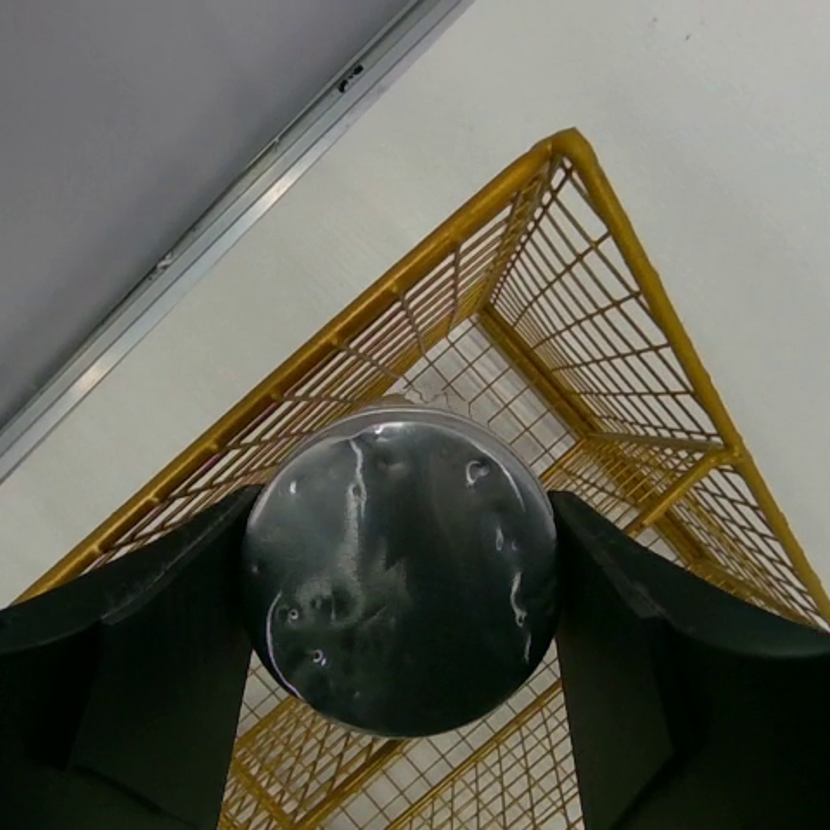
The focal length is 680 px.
Check whether the width of the silver-capped bottle at (393, 517) is under 100 mm. Reply YES or NO.
Answer: YES
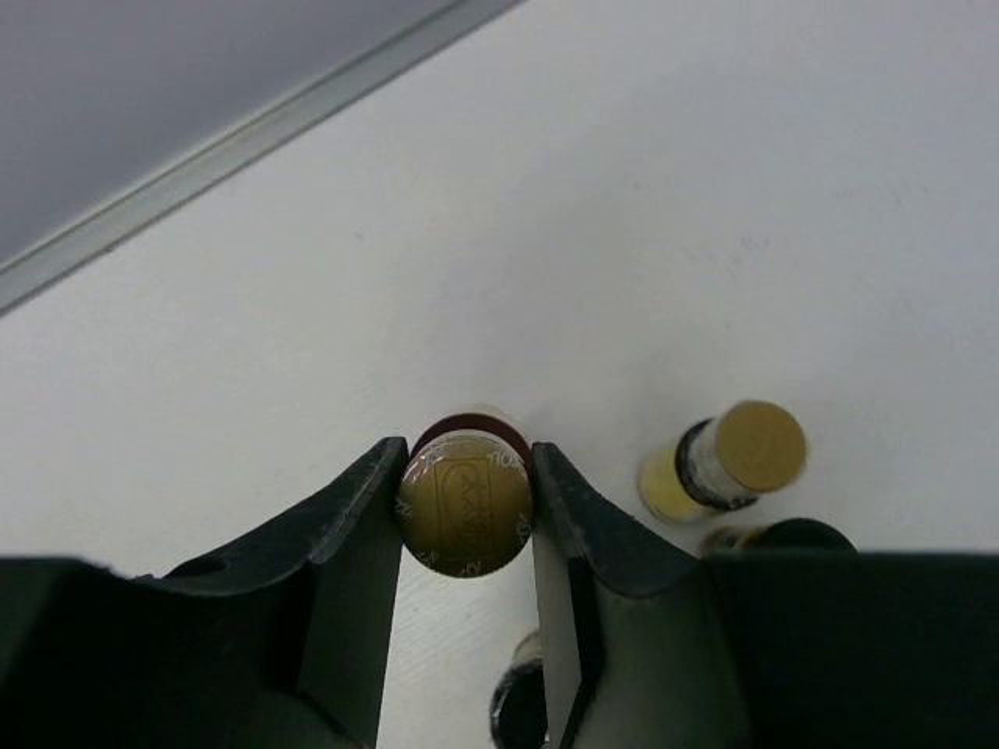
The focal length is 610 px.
Check whether the width of the gold cap at (464, 503) is under 60 mm. Reply YES or NO.
Answer: YES
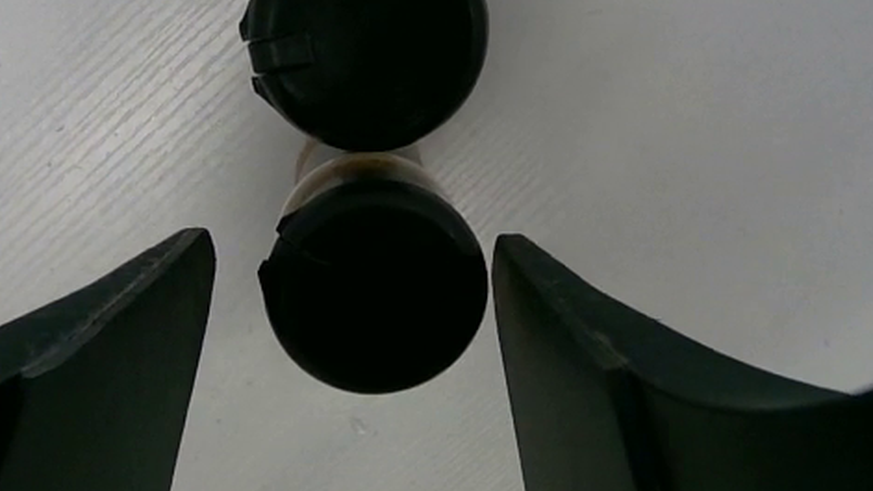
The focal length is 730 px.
Check whether the width of the round black cap at (375, 282) is under 28 mm. Reply YES or NO.
Answer: NO
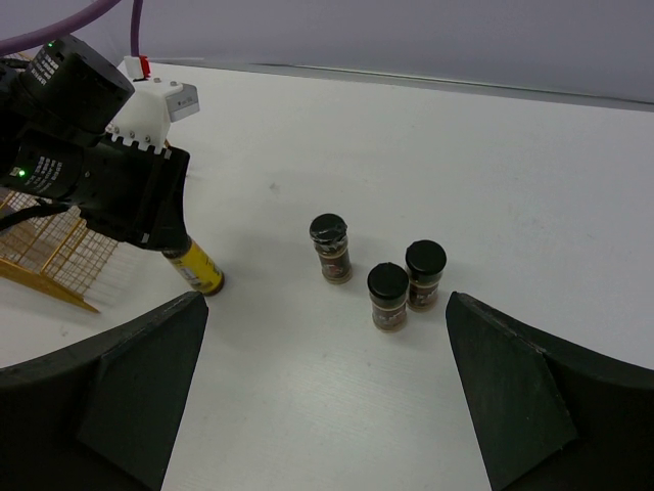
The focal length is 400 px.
Check whether the width of the jar at (332, 249) is under 18 mm. Reply YES or NO.
Answer: NO
